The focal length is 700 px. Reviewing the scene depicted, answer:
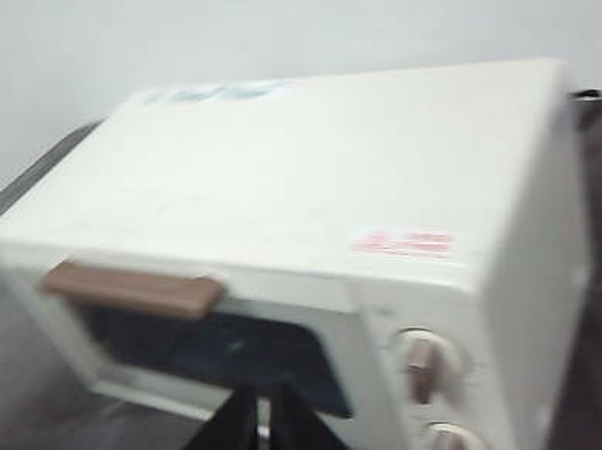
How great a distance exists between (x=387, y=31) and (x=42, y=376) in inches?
19.68

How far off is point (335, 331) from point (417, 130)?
129 mm

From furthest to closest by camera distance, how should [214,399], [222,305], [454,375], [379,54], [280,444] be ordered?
[379,54]
[214,399]
[222,305]
[454,375]
[280,444]

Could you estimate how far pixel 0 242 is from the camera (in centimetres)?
48.7

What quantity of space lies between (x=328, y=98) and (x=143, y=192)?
0.142 m

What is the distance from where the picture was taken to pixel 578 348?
51.1 cm

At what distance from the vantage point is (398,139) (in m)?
0.411

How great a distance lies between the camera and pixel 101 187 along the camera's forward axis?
1.586 ft

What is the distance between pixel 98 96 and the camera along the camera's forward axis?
0.956 m

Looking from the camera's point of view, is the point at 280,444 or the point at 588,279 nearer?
the point at 280,444

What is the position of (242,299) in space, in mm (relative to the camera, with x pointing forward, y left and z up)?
(393, 33, -42)

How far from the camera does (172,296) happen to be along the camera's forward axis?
39.0 centimetres

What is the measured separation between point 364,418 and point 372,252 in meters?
0.134

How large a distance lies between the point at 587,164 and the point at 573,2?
15.3 centimetres

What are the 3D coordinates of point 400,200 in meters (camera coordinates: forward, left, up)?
(0.365, -0.051, 0.013)

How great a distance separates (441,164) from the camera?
379 mm

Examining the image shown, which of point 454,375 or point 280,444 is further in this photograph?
point 454,375

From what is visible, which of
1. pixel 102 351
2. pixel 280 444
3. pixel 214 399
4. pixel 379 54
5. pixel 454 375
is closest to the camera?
pixel 280 444

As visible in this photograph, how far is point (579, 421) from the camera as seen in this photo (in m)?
0.466

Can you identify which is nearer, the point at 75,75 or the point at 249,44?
the point at 249,44

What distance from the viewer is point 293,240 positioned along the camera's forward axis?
36.7cm

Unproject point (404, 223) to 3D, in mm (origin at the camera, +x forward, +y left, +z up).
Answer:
(350, -51, 1)

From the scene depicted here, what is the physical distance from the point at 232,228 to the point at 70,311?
0.200 m
